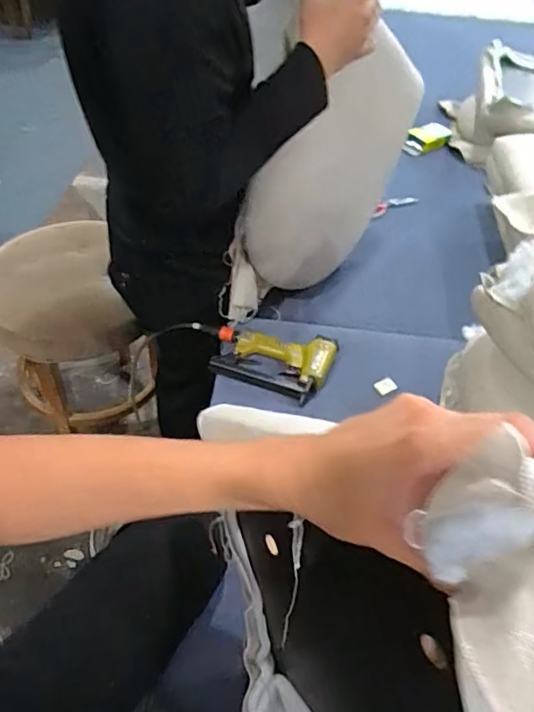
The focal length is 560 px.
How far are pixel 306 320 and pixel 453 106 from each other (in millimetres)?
978

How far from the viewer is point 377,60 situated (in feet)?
3.067

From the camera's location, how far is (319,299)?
1125 mm

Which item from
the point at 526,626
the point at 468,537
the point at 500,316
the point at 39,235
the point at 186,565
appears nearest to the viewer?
the point at 526,626

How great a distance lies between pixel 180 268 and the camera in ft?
3.204

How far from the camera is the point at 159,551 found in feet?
2.104

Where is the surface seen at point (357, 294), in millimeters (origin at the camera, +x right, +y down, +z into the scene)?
(191, -129, 1174)

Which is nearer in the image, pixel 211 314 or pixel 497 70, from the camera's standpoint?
pixel 211 314

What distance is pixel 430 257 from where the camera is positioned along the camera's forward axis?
4.074 ft

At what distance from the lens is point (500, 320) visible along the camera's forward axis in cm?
72.0

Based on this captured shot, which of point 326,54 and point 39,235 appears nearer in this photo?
point 326,54

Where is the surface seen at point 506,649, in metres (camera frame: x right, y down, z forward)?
(0.095, 0.116, 0.220)

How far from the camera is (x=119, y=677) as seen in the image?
1.896ft

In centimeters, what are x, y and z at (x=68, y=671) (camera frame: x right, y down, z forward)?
(-20.3, 32.4, 56.9)

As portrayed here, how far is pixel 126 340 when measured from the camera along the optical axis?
1341mm

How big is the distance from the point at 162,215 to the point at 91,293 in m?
0.520

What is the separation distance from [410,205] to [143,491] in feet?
3.847

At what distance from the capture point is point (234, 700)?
0.637 m

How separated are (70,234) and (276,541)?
4.111 feet

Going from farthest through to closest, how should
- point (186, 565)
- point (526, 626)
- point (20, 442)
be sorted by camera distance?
point (186, 565)
point (20, 442)
point (526, 626)

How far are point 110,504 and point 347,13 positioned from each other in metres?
0.697

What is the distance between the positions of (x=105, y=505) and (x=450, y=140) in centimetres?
152.4

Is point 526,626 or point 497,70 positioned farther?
point 497,70
